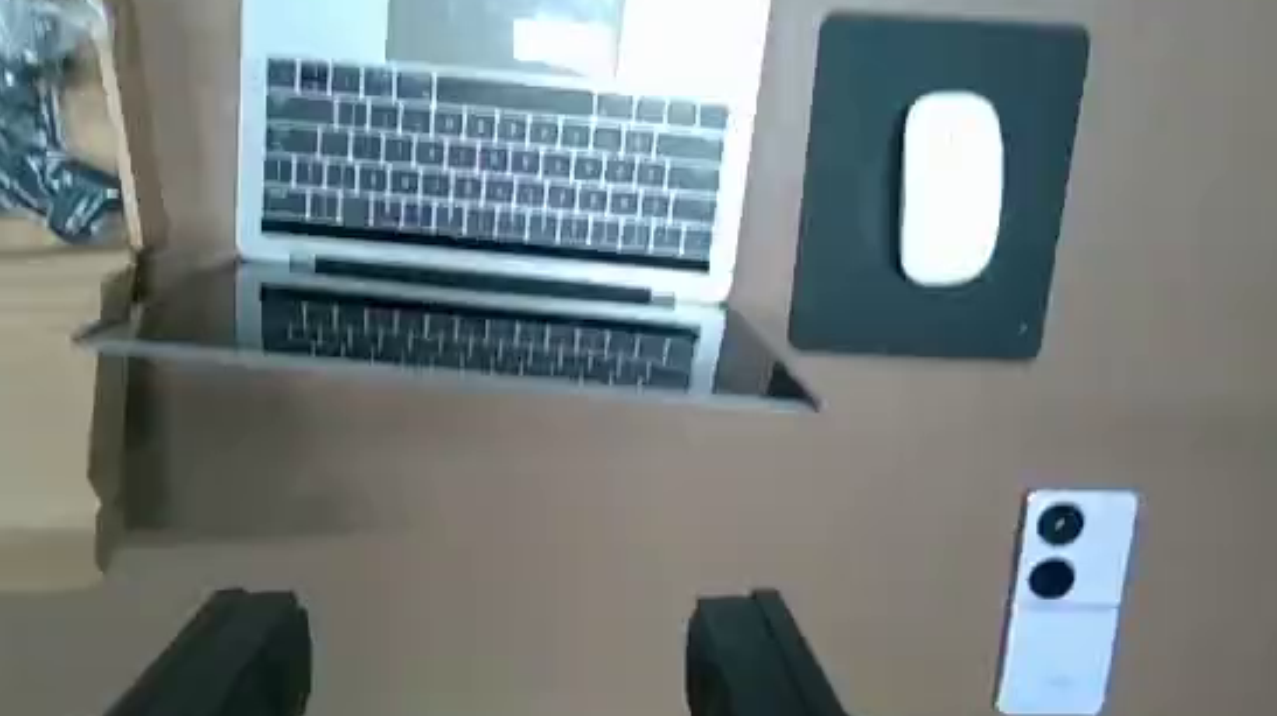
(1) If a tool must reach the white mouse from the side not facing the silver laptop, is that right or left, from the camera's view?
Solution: right
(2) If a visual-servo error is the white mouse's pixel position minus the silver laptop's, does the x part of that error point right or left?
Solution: right
